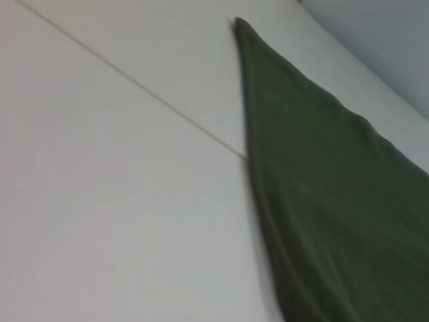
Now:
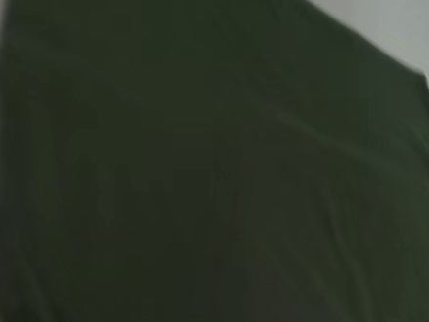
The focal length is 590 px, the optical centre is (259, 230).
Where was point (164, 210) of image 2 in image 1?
[379, 305]
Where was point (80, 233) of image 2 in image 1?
[336, 302]
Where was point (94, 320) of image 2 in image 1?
out of view
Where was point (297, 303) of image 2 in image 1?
out of view
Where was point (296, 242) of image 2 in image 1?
out of view
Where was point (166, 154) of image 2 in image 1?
[371, 266]
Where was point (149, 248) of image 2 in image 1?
out of view
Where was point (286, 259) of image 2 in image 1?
out of view
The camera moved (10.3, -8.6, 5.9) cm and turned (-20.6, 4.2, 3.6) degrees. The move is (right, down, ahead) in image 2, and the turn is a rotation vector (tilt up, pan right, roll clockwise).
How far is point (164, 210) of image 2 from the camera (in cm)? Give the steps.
Same point in image 1: (379, 305)
Lens distortion: small
Corrected for the turn = (379, 305) rotated by (20.6, -4.2, -3.6) degrees = (334, 84)
Shift in x = 334 - 164 = 170 px
Pixels from centre = 334 - 259 = 75 px
Depth = (focal length · move right - pixels from centre · move ahead) / shift = (590 · 10.3 - 75 · 5.9) / 170 = (6077 - 442.5) / 170 = 5634.5 / 170 = 33.1 cm
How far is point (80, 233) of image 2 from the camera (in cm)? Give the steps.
Same point in image 1: (336, 302)
Lens distortion: small
Corrected for the turn = (336, 302) rotated by (20.6, -4.2, -3.6) degrees = (291, 83)
Shift in x = 291 - 80 = 211 px
Pixels from centre = 291 - 259 = 32 px
Depth = (focal length · move right - pixels from centre · move ahead) / shift = (590 · 10.3 - 32 · 5.9) / 211 = (6077 - 188.8) / 211 = 5888.2 / 211 = 27.9 cm
